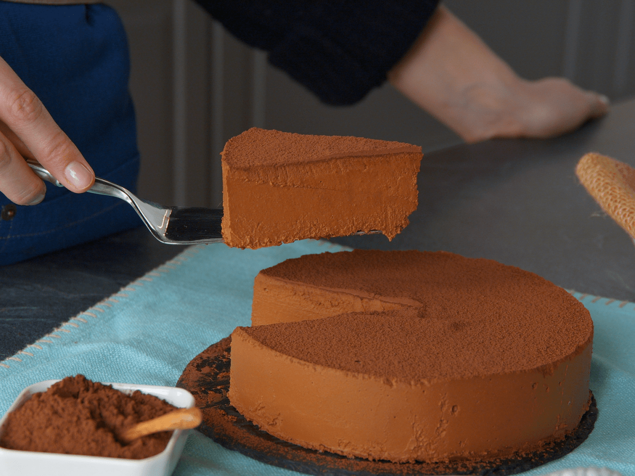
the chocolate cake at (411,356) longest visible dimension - 18.1 centimeters
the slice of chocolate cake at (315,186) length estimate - 10.5 centimeters
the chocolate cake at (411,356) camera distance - 51.8 centimeters
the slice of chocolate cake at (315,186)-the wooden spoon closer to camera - the wooden spoon
